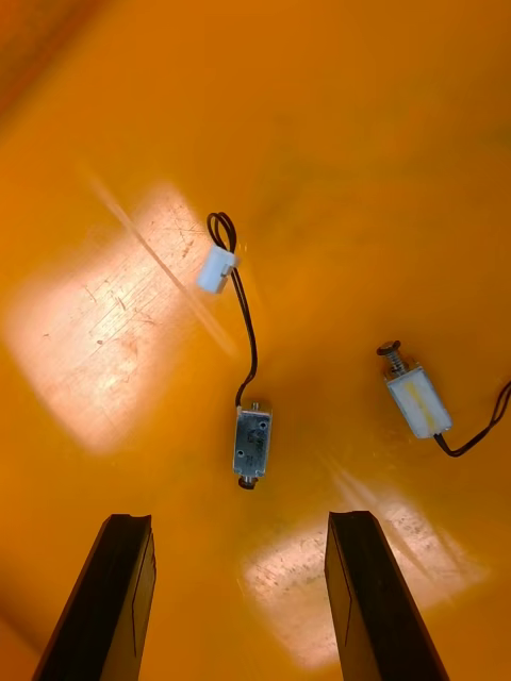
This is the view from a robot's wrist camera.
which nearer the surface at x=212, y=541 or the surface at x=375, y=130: The surface at x=375, y=130.
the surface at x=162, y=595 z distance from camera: 16 cm.
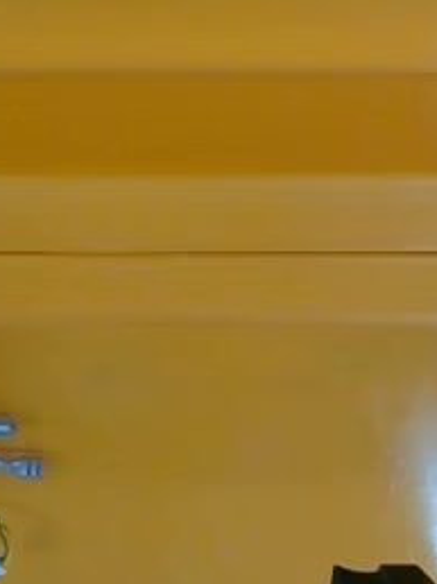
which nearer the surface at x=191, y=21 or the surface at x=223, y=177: The surface at x=223, y=177.
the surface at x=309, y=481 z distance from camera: 27 cm.
